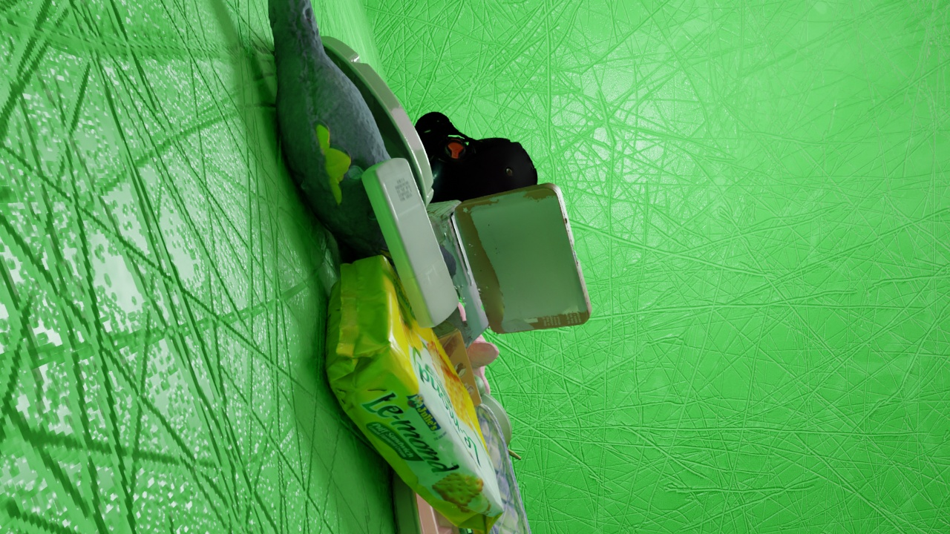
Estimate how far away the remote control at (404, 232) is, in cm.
60.2
